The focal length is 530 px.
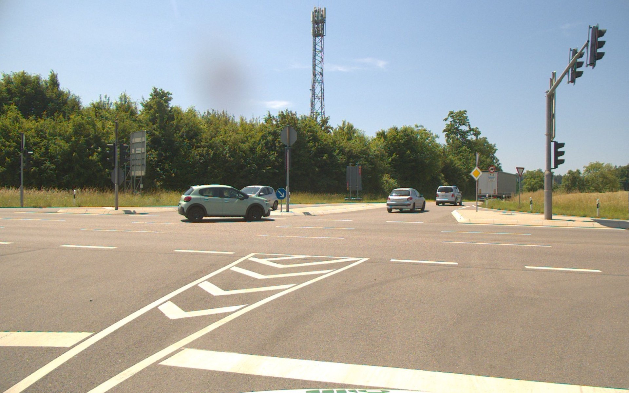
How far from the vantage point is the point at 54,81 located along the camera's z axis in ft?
191

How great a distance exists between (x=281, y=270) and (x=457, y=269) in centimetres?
357

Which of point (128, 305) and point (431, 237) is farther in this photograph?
point (431, 237)

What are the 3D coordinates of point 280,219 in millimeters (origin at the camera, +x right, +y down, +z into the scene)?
(-1769, 1122, 23729)

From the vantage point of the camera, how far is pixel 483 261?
39.2 feet

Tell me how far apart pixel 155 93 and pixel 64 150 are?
14522mm

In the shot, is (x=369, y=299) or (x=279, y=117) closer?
(x=369, y=299)

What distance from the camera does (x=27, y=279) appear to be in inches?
347

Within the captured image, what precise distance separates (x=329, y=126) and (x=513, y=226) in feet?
170

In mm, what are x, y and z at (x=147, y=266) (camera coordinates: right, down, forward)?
(-3399, 1377, 10424)

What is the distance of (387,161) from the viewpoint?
76.2 meters

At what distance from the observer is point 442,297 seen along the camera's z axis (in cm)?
787

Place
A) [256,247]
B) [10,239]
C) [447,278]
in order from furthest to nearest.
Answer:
1. [10,239]
2. [256,247]
3. [447,278]

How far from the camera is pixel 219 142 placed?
6004cm

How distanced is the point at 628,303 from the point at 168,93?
2245 inches

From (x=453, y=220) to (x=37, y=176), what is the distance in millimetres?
37797

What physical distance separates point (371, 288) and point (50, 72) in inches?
2339

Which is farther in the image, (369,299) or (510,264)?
(510,264)

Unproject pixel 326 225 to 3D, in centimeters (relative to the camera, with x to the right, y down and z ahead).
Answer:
(27, 122, 2106)

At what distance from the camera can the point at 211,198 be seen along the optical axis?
73.4 feet

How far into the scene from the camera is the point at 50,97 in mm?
56010

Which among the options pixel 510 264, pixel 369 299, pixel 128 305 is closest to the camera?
pixel 128 305

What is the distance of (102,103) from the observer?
59992 millimetres
